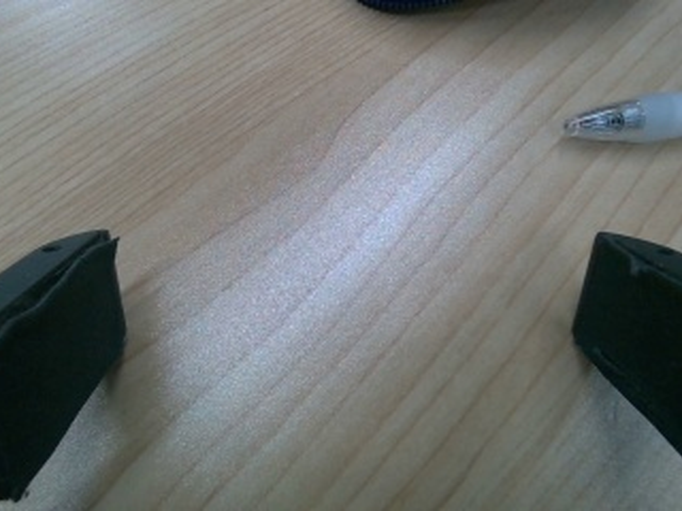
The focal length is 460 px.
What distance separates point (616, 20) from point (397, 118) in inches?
2.98

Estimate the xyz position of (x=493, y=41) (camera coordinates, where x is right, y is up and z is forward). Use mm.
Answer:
(43, 60, 131)

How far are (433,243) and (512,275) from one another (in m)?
0.018

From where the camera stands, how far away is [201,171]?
0.109 metres

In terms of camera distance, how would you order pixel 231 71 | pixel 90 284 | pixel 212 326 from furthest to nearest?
pixel 231 71 → pixel 212 326 → pixel 90 284

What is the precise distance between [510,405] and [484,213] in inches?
1.68

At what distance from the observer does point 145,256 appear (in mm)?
100

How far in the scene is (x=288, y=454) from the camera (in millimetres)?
86

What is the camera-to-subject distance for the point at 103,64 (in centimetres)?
12.0

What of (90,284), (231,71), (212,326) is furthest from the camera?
(231,71)

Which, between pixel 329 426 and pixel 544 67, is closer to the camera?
pixel 329 426

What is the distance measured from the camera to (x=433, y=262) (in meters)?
0.103

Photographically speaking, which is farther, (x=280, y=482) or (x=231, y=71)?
(x=231, y=71)

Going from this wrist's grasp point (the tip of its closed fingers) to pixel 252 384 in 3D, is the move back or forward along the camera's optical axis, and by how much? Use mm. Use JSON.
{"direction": "back", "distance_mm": 23}

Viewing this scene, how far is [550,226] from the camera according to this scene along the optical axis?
0.109 m

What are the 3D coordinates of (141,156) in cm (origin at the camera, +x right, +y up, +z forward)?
(-4.8, 2.4, 11.0)

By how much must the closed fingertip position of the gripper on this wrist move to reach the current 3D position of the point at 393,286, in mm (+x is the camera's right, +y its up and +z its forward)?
(7, 1, -13)

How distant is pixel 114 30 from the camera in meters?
0.125

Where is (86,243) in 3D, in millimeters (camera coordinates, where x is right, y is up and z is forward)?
(-42, 2, 74)

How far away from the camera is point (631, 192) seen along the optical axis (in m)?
0.114

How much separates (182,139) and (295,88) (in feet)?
0.106

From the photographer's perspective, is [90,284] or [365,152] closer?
[90,284]

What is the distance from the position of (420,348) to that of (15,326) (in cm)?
7.1

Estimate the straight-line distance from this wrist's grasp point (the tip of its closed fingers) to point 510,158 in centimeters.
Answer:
4.9

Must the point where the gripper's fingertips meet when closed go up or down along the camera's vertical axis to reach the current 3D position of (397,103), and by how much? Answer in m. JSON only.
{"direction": "up", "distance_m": 0.047}

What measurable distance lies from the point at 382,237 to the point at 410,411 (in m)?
0.038

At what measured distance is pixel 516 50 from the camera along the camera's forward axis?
130 mm
